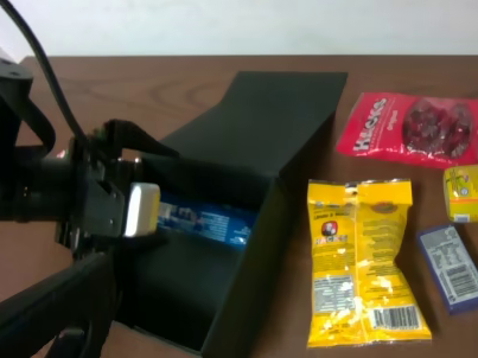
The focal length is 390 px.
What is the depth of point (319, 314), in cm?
36.1
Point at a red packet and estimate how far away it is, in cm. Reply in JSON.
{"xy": [428, 132], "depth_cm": 44.2}
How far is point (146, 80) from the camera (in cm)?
74.5
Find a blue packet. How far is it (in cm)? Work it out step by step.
Location: (222, 223)
Endpoints: (202, 236), (209, 204)
Apparent size = √((209 − 202)² + (236 − 204)²) = 33 px
Real size ≈ 3.7 cm
Depth = focal length × real size ÷ apparent size = 390 × 3.7 ÷ 33 = 43.7 cm
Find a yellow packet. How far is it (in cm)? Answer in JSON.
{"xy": [367, 312], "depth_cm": 34.4}
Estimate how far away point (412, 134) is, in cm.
44.6
